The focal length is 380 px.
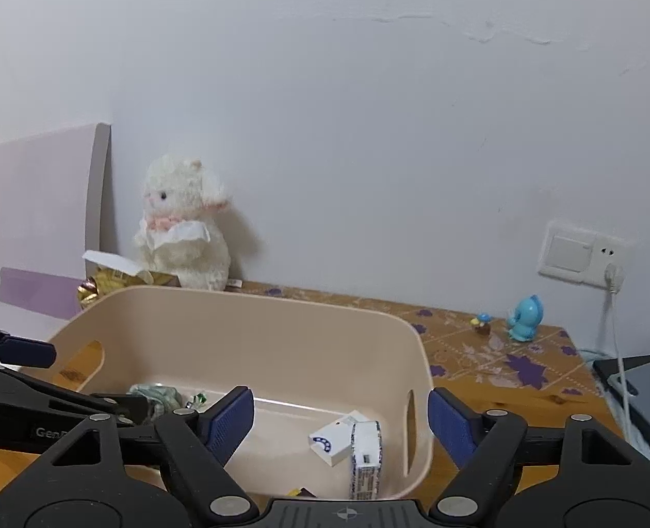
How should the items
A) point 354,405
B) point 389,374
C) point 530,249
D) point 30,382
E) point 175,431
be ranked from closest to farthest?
point 175,431 → point 30,382 → point 389,374 → point 354,405 → point 530,249

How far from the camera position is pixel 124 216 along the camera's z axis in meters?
0.702

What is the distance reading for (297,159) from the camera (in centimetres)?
60.0

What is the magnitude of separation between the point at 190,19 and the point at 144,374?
57.3 centimetres

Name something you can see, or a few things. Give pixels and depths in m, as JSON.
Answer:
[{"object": "blue-and-white tissue pack", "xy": [367, 459], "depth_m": 0.243}, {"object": "beige plastic bin", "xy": [271, 304], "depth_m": 0.355}, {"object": "blue figurine", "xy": [527, 316], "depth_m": 0.520}, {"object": "white box", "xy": [333, 441], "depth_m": 0.321}]

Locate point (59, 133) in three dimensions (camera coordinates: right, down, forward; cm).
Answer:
(-54.3, -28.1, 62.0)

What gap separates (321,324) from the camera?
13.90 inches

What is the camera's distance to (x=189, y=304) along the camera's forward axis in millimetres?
364

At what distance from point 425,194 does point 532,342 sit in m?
0.288

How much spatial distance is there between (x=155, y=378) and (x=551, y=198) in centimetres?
61.4

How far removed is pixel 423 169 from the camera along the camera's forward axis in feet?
1.855

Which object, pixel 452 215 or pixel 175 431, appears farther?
pixel 452 215

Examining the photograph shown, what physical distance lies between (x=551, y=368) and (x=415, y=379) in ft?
1.035

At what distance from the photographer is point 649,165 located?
46.5 centimetres

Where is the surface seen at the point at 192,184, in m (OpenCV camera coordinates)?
(-0.200, -0.123, 0.551)

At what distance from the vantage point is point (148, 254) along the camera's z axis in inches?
22.17

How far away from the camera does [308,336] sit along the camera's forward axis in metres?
0.358
